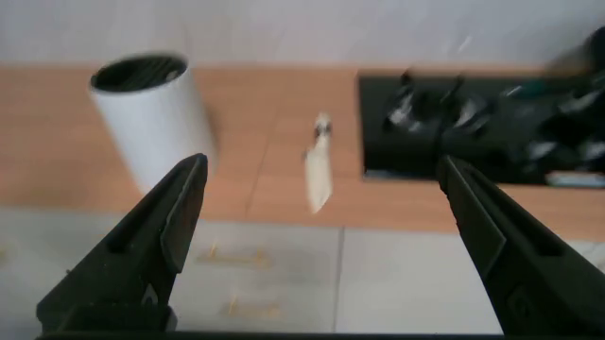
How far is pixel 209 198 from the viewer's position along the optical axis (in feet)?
1.709

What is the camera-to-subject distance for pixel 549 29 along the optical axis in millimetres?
773

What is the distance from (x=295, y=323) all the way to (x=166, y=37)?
0.926 metres

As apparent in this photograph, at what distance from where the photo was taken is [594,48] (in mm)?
637

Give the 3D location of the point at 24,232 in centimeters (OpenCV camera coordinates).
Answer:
(-57.5, 12.9, 63.4)

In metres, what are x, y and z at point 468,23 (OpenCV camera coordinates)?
(0.434, -0.382, 0.783)

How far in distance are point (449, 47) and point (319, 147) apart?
539 millimetres

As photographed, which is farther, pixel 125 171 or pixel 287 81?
pixel 287 81

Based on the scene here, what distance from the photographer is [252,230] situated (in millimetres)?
523

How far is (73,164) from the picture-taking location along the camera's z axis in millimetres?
610

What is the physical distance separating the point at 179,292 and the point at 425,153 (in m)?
0.696

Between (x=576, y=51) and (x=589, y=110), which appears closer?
(x=589, y=110)

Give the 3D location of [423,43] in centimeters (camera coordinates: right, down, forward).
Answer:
(33.8, -34.8, 83.3)

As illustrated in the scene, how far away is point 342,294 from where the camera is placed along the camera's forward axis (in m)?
0.692

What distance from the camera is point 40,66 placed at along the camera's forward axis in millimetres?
1001

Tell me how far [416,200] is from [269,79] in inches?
20.35

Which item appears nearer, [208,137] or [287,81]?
[208,137]

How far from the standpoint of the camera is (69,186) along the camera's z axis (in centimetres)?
56.4

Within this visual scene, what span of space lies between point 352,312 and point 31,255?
790mm

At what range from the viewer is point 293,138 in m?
0.628

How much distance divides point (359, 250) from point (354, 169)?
0.469 ft
